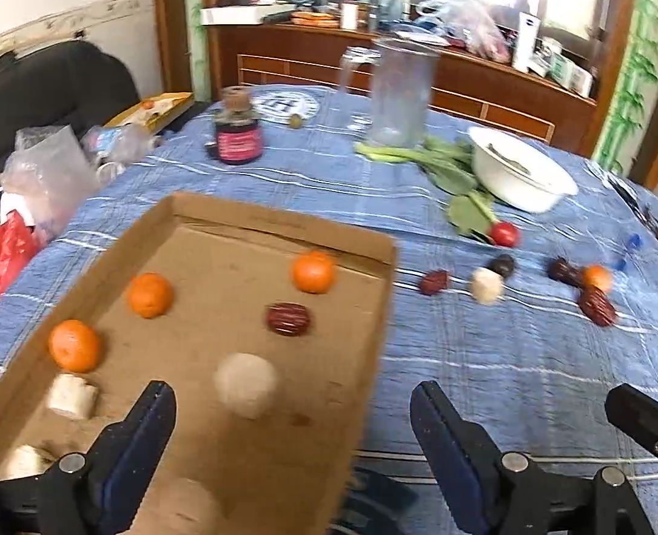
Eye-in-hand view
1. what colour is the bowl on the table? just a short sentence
the bowl is white.
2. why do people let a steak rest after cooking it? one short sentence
resting helps the meat hold on to its juices when you cut it.
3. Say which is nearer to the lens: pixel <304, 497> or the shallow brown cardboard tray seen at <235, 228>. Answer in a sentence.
Depth-wise, of pixel <304, 497> and the shallow brown cardboard tray seen at <235, 228>, the nearer is pixel <304, 497>.
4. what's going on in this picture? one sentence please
black robot grippers are over a table with a blue cloth, where a shallow cardboard box holds small orange fruits, a dark red date-like fruit and some pale chunks, with more food, a bowl and a glass pitcher nearby.
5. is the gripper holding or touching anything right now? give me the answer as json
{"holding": null, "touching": null}
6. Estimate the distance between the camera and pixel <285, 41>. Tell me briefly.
The depth of pixel <285, 41> is 96cm.
